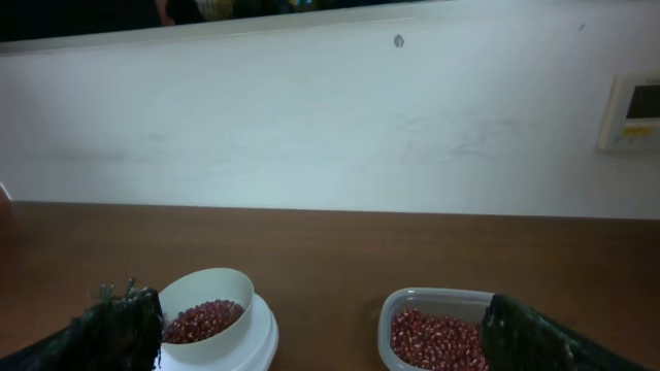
Pick the farther one: the spot at (642, 218) or the spot at (585, 58).
=> The spot at (642, 218)
Can you tell how far the spot at (321, 65) is from the camera?
=> 24.1in
Which is nearer in depth, the spot at (198, 65) or the spot at (277, 344)?
=> The spot at (277, 344)
the depth at the spot at (359, 82)?
=> 24.2in
More than 6in between the camera and the spot at (77, 349)?
=> No
In the actual world, the spot at (359, 82) is how far from the spot at (77, 349)?
=> 23.7in
